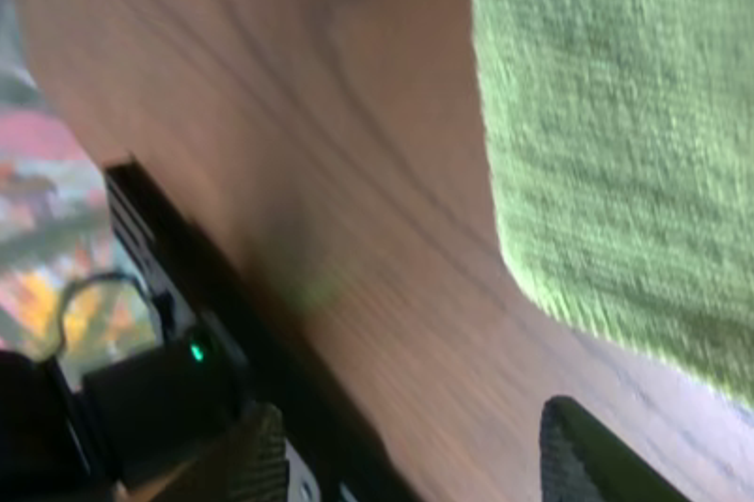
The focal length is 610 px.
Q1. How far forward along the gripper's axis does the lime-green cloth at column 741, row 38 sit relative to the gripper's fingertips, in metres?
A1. About 0.041m

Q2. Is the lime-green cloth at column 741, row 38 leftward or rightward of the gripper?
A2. Right

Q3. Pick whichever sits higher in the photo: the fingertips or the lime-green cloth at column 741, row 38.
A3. The lime-green cloth at column 741, row 38

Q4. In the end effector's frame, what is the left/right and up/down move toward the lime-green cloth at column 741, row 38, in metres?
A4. Right: 0.061m, up: 0.056m

